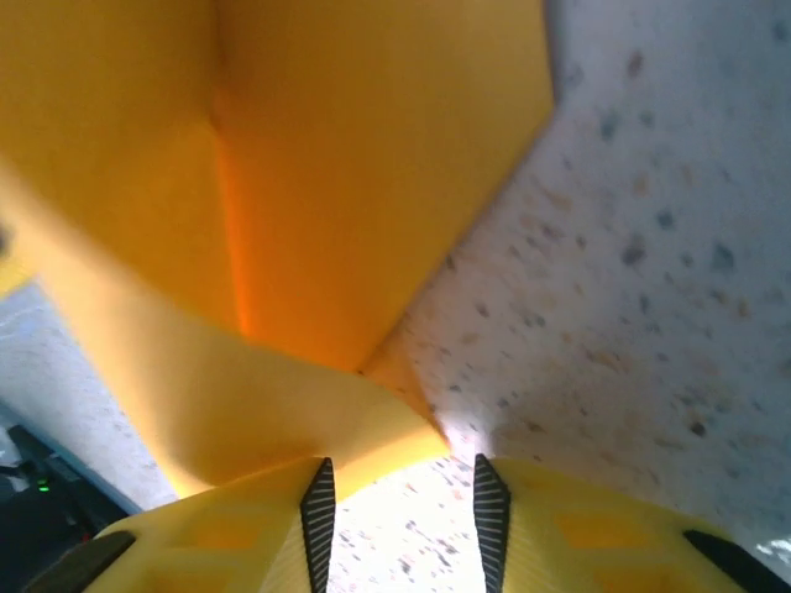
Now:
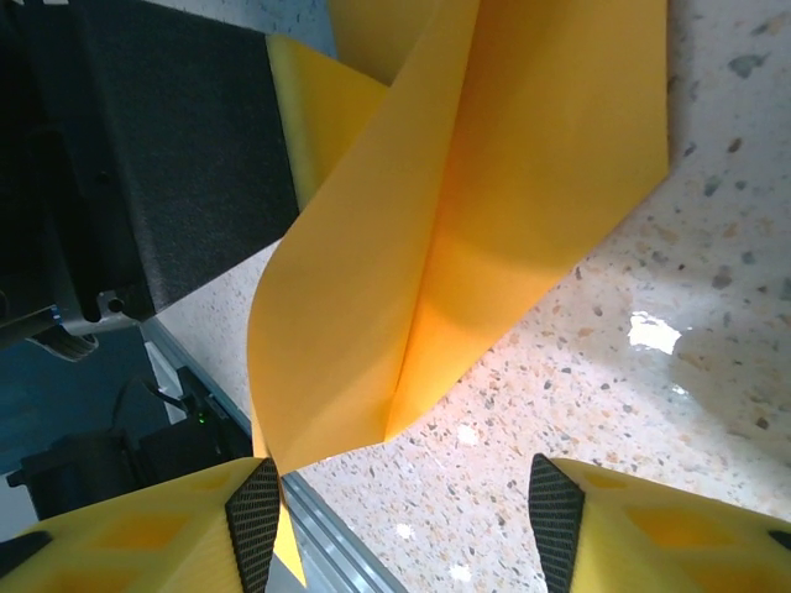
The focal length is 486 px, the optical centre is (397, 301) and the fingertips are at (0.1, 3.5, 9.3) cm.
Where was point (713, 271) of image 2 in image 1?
[622, 242]
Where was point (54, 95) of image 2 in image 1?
out of view
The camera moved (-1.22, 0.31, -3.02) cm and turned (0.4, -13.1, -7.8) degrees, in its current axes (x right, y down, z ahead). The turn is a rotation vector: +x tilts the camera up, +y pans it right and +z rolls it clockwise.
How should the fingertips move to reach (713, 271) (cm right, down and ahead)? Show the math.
Same point in image 1: (622, 242)
Lens distortion: small
Without the rotation = (622, 242) rotated by (-0.4, 13.1, 7.8) degrees = (782, 281)
Parallax in x = 782 - 713 = 69 px
Pixels from centre = 782 - 397 = 385 px
Depth = (focal length * move right - pixels from centre * move ahead) / parallax = (486 * (-1.22) - 385 * (-3.02)) / 69 = (-592.92 - (-1162.7)) / 69 = 569.78 / 69 = 8.3 cm
Right of the camera = (x - centre x) * depth / focal length = (713 - 397) * 8.3 / 486 = 5.4 cm
Down from the camera = (y - centre y) * depth / focal length = (271 - 301) * 8.3 / 486 = -0.5 cm
Offset = (right, down, depth) - fingertips = (5.4, -0.5, 8.3) - (0.1, 3.5, 9.3) = (5.3, -4.0, -1.0) cm
Between the fingers? no
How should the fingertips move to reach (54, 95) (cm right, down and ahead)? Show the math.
Same point in image 1: out of view, so can't triangulate
Depth: about 8.8 cm
Right of the camera = (x - centre x) * depth / focal length = (54 - 397) * 8.8 / 486 = -6.2 cm
Down from the camera = (y - centre y) * depth / focal length = (95 - 301) * 8.8 / 486 = -3.7 cm
Offset = (right, down, depth) - fingertips = (-6.2, -3.7, 8.8) - (0.1, 3.5, 9.3) = (-6.3, -7.2, -0.5) cm
Between the fingers? no
